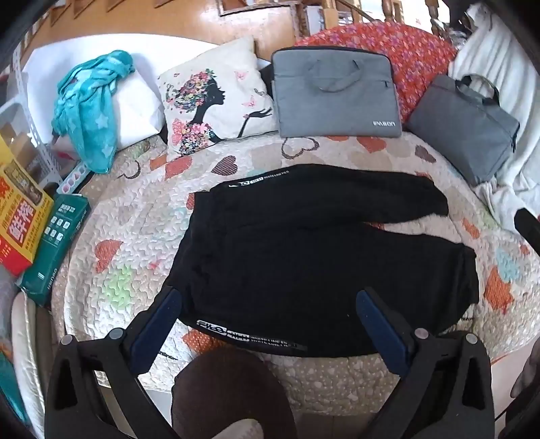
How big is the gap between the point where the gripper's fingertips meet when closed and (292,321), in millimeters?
148

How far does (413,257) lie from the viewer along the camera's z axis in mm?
266

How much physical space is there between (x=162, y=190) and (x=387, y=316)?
557 mm

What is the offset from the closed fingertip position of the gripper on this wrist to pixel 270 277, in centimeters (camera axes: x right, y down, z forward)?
(0.2, 3.6, 15.6)

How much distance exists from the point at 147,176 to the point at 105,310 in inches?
15.96

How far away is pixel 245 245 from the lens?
0.326 meters

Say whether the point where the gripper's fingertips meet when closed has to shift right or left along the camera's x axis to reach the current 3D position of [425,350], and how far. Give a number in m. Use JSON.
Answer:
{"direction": "right", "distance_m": 0.057}

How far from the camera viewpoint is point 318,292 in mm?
263

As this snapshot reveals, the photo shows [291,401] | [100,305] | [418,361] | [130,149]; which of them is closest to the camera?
[418,361]

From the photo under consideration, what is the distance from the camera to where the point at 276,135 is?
57.1 centimetres

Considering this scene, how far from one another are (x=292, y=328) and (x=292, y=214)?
0.183 meters

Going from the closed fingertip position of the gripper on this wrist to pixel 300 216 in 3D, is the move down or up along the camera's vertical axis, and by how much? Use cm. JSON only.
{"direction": "up", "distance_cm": 5.2}

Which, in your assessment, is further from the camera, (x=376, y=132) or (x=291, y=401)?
(x=376, y=132)

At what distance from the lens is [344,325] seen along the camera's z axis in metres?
0.231

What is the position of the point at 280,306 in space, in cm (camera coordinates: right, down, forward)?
(1.5, 10.4, 26.0)

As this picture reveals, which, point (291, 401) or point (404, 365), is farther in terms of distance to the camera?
point (291, 401)

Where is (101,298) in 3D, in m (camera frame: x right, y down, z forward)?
(-0.336, 0.142, 0.296)

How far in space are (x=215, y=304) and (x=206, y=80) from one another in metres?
0.589

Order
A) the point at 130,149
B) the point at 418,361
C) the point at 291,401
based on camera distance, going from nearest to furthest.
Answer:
the point at 418,361 < the point at 291,401 < the point at 130,149

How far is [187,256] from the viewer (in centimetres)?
32.4

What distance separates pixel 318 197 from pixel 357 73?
0.430 meters

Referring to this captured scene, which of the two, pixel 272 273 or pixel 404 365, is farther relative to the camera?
pixel 272 273

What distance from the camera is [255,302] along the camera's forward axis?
0.267 meters

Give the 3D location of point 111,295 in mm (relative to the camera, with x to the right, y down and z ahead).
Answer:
(-306, 133, 301)

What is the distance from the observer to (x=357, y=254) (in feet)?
0.946

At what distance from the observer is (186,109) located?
51.6 centimetres

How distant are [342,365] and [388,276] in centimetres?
14.1
